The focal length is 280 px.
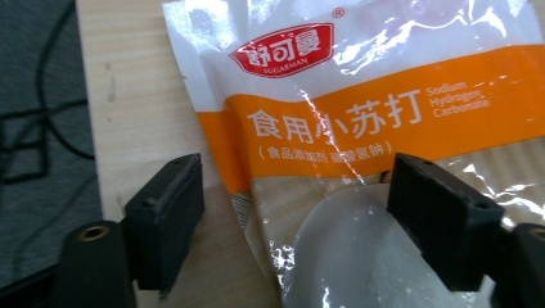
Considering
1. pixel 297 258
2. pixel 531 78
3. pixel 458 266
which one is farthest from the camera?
pixel 531 78

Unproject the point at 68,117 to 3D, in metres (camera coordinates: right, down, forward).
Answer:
(-0.644, -0.116, 0.873)

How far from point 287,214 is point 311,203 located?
0.034ft

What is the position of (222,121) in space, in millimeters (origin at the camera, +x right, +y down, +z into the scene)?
(-19, -13, 108)

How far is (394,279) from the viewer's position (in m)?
0.075

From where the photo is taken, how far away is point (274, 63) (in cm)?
12.4

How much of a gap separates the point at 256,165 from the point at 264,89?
4.0 cm

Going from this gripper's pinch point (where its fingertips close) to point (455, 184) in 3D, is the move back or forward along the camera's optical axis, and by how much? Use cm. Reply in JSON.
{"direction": "back", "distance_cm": 4.5}

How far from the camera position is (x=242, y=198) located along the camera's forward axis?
9.7 centimetres

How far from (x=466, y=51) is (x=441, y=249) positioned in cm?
8.9

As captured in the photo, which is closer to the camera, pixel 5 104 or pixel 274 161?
pixel 274 161

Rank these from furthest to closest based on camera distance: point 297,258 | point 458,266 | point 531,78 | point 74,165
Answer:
point 74,165, point 531,78, point 297,258, point 458,266

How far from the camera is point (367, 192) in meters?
0.101

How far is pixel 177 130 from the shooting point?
128 millimetres

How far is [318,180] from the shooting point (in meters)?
0.102

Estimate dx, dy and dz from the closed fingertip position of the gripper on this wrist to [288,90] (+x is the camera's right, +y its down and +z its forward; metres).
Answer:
(-0.003, -0.035, 0.007)

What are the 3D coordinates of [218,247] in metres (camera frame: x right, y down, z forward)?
(-0.022, 0.038, 0.113)

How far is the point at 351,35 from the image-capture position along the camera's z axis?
4.75 inches

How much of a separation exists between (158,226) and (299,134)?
63 millimetres

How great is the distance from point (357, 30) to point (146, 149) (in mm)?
106

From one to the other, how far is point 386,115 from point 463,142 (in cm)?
3.0

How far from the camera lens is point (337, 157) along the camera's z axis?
0.360ft

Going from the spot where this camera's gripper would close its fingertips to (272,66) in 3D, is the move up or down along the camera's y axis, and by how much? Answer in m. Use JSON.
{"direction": "up", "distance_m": 0.047}

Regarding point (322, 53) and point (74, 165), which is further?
point (74, 165)

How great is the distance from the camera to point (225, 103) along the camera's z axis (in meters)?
0.111

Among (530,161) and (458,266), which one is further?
(530,161)

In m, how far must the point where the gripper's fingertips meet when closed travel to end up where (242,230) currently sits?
0.033
